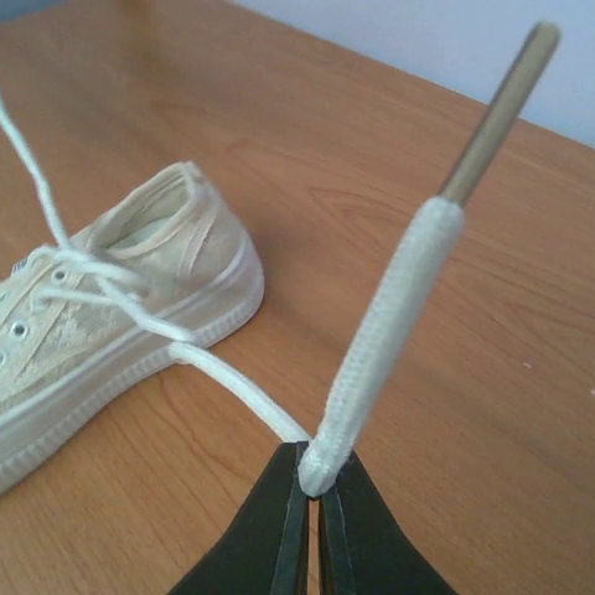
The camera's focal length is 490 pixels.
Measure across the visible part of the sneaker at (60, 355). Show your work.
Actual size ≈ 8.2 cm
Endpoints: (10, 276), (96, 412)
Size in the image = √((96 − 10)² + (412 − 276)²) = 161 px
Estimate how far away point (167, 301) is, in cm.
25.0
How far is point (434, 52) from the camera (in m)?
0.46
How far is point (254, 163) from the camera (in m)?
0.40
